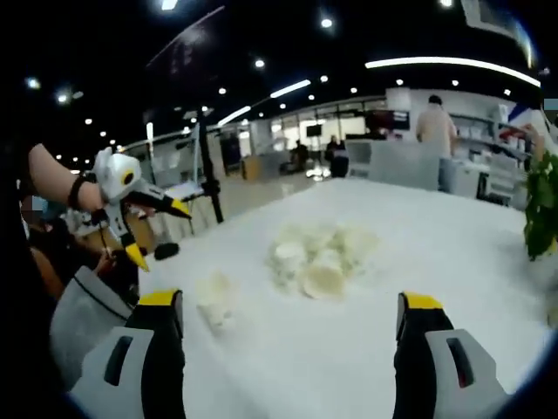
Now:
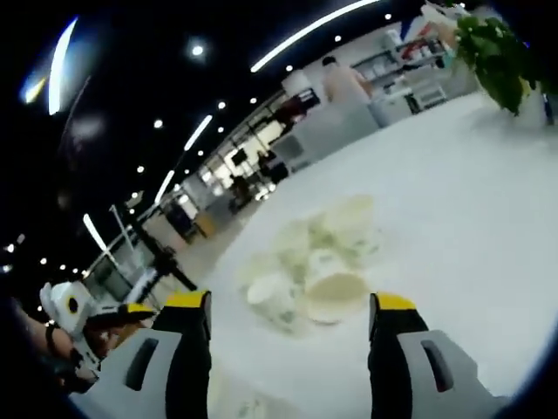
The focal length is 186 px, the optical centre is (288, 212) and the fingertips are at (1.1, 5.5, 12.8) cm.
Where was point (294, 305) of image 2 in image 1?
[298, 271]
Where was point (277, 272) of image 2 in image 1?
[301, 247]
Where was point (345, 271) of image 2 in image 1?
[340, 272]
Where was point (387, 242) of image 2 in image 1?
[375, 273]
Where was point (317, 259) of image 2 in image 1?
[327, 255]
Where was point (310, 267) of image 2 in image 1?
[321, 256]
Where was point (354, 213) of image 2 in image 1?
[365, 243]
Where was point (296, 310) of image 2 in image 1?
[297, 275]
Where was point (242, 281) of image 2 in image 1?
[274, 238]
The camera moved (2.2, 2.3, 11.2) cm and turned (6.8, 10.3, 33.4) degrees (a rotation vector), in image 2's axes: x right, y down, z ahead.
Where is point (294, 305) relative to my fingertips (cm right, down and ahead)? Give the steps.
Same point in image 1: (298, 271)
Lens distortion: too large to triangulate
Estimated depth ≈ 18.6 cm
Right of the camera ≈ 0.6 cm
Down from the camera ≈ 10.1 cm
Offset = (right, down, depth) − fingertips = (0.6, 10.1, 18.6) − (1.1, 5.5, 12.8) = (-0.5, 4.6, 5.8) cm
Between the fingers? no
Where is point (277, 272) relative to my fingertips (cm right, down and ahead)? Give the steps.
Same point in image 1: (301, 247)
Lens distortion: small
Without the rotation = (301, 247) rotated by (-6.8, -10.3, -33.4) degrees = (293, 265)
Parallax in x = 293 − 277 = 16 px
Pixels from centre = 293 − 288 = 5 px
Depth = (focal length × move right − pixels from centre × move ahead) / parallax = (186 × 2.2 − 5 × 11.2) / 16 = (409.2 − 56) / 16 = 353.2 / 16 = 22.1 cm
Right of the camera ≈ -1.3 cm
Down from the camera ≈ 7.4 cm
Offset = (right, down, depth) − fingertips = (-1.3, 7.4, 22.1) − (1.1, 5.5, 12.8) = (-2.4, 1.9, 9.3) cm
Between the fingers? no
